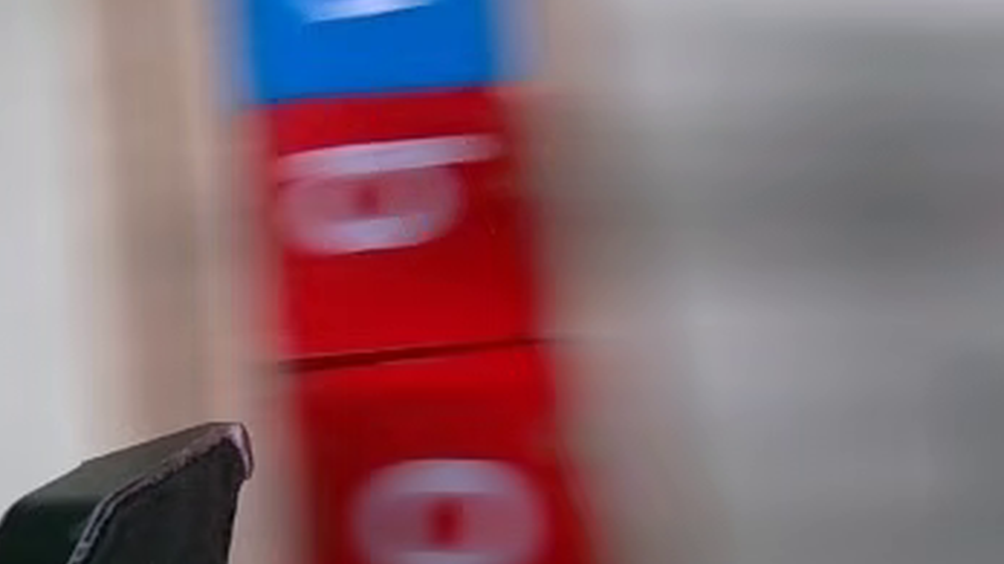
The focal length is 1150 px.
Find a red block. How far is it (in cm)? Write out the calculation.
Position in the image: (449, 527)
Edge pixels: (310, 518), (578, 487)
Size in pixels = √((578 - 310)² + (518 - 487)²) = 270 px
Real size ≈ 3.0 cm
Distance from the camera = focal length · real size / size in pixels = 1150 · 3.0 / 270 = 12.8 cm
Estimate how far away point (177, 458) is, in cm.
8.7
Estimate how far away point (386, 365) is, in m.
0.129
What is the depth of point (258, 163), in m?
0.137
